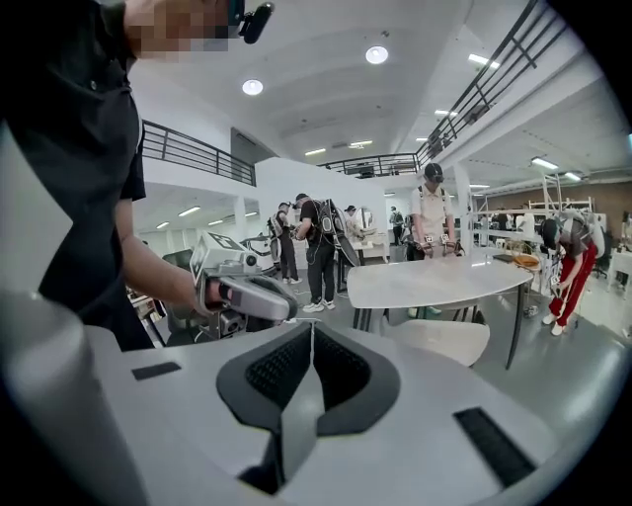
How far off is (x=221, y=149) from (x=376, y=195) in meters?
4.987

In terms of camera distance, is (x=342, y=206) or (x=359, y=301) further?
(x=342, y=206)

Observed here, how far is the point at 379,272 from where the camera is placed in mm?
1024

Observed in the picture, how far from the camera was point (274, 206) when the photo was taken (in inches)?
185.73

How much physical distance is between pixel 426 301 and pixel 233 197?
16.572 ft

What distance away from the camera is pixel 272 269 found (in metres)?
4.099

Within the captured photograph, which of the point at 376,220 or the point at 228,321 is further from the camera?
the point at 376,220

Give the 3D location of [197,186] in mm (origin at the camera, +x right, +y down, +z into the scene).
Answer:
(-2788, -1516, 2811)

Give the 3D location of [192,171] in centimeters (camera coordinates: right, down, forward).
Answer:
(-284.5, -182.7, 261.9)

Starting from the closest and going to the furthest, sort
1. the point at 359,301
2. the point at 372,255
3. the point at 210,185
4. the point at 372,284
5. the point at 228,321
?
the point at 228,321, the point at 359,301, the point at 372,284, the point at 210,185, the point at 372,255

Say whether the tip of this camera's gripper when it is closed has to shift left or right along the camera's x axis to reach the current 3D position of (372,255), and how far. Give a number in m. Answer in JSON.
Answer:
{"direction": "right", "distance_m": 1.694}

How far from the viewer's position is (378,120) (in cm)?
506.4

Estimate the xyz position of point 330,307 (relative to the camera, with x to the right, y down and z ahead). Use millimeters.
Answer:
(216, 833, 2083)

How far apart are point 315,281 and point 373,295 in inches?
56.26

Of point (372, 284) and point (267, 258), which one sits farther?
point (267, 258)

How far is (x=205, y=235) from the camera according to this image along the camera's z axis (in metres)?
0.208

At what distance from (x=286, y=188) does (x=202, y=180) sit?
2456mm

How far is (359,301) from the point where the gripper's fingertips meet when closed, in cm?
62.3

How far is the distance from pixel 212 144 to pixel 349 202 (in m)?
4.429

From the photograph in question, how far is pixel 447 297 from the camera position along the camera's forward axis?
0.520m

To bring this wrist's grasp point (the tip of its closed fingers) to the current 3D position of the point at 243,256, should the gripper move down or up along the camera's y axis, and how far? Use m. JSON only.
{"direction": "up", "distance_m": 0.044}

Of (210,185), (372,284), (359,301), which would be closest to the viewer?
(359,301)

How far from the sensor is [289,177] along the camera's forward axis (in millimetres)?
4491

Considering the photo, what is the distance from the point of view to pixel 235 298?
0.171 m

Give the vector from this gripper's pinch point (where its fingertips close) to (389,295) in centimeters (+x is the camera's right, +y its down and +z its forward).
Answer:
(36.7, 16.7, 55.9)

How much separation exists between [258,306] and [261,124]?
7216mm

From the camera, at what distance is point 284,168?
447.9 centimetres
